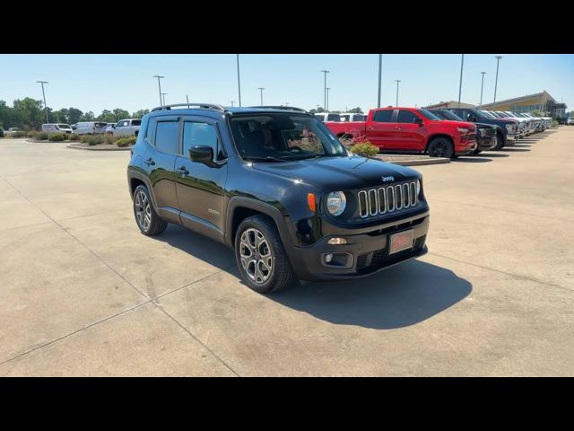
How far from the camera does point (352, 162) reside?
417cm

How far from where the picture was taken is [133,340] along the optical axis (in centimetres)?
310

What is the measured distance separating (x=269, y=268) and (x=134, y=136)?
88.0 feet

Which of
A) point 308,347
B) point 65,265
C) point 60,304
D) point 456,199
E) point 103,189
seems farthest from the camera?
point 103,189

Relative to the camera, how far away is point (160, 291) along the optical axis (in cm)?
400

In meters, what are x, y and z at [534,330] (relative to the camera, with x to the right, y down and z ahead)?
(1.98, 0.93, 3.15)

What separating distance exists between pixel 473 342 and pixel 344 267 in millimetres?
1135

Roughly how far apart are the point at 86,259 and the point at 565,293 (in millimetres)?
5339

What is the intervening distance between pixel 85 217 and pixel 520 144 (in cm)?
2370

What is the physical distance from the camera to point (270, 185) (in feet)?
12.0

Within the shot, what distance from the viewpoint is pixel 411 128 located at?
555 inches

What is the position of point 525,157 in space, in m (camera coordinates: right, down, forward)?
(9.51, -2.31, 15.68)

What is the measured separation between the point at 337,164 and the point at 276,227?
3.11 ft

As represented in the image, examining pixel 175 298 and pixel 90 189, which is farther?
pixel 90 189

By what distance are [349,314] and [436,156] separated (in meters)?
12.1

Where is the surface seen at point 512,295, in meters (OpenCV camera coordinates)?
(2.17, 0.77, 3.77)

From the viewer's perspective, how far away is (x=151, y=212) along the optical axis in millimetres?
5719

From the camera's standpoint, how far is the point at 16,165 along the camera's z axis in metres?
15.8

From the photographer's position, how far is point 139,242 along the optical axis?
558 cm

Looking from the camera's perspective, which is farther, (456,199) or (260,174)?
(456,199)

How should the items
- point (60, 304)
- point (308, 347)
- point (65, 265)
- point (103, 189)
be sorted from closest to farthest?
point (308, 347), point (60, 304), point (65, 265), point (103, 189)

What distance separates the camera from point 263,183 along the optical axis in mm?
3725

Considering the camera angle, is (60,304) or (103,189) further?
(103,189)
